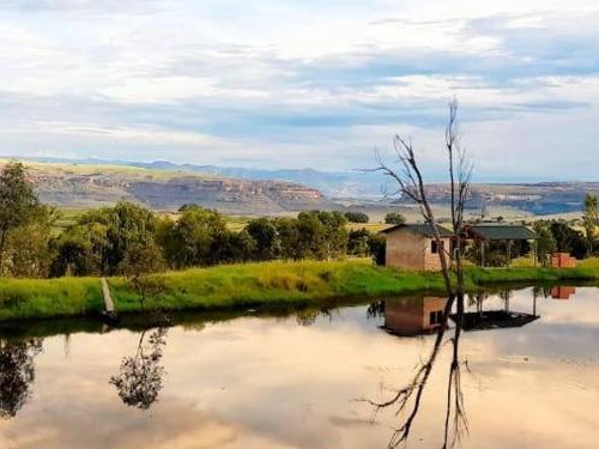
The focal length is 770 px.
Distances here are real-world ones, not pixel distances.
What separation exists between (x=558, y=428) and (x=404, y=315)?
83.7 ft

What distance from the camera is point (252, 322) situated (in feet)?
156

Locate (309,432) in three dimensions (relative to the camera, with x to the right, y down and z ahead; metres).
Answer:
(0.29, 6.59, 24.78)

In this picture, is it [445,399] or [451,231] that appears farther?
[451,231]

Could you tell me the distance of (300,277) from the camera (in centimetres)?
5820

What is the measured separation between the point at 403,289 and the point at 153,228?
2885 centimetres

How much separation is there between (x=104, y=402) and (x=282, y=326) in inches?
770

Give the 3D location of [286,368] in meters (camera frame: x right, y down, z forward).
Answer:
(-0.59, 6.36, 34.44)

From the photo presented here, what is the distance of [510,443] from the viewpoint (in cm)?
2348

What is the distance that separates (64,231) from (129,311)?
2597 centimetres

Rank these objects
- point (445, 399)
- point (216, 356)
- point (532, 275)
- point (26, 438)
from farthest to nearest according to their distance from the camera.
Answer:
point (532, 275), point (216, 356), point (445, 399), point (26, 438)

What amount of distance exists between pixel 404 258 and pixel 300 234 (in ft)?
39.4

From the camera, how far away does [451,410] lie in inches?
1072

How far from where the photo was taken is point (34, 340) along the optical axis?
131ft

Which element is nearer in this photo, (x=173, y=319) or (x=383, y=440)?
(x=383, y=440)

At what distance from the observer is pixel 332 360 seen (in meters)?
36.2

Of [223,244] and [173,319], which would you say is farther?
[223,244]

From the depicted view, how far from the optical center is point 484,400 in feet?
94.0

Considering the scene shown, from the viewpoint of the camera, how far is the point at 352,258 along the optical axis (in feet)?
245

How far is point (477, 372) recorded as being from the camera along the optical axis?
109 ft

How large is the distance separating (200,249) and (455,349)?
124 ft

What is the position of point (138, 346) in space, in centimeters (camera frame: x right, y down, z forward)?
(-821, 621, 3918)

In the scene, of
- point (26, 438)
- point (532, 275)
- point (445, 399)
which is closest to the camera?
point (26, 438)
